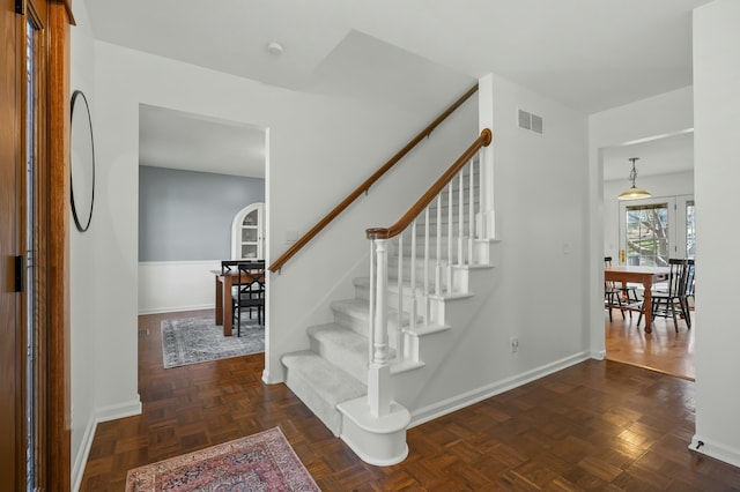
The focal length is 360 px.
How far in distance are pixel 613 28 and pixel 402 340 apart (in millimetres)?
2361

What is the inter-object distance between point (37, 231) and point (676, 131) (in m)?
4.36

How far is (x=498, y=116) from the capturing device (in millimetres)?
2891

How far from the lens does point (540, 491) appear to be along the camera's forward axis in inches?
66.4

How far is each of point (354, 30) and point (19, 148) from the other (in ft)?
6.76

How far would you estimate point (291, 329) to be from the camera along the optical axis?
304 cm

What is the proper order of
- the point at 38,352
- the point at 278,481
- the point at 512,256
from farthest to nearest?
the point at 512,256 > the point at 278,481 > the point at 38,352

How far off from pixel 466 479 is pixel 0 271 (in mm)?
1958

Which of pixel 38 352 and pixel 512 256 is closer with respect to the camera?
pixel 38 352

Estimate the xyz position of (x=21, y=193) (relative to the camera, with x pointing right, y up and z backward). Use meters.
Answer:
(-1.05, 0.16, -1.09)

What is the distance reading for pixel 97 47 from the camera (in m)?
2.34

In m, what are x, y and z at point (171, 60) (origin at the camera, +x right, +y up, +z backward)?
(-1.40, 1.31, -2.57)

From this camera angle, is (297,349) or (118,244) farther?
(297,349)

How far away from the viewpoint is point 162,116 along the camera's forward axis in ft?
12.6

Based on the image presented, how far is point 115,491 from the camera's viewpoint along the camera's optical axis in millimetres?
1681

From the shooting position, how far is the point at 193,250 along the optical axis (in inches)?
252

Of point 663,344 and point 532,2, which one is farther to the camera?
point 663,344

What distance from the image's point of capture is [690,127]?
306 cm

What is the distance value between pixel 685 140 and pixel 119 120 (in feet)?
21.2

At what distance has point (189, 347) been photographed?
3.95 m

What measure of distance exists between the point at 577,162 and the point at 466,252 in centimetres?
167

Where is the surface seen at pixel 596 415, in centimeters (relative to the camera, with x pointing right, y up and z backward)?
(150, -112, -242)

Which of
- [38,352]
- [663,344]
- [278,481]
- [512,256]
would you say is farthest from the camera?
[663,344]
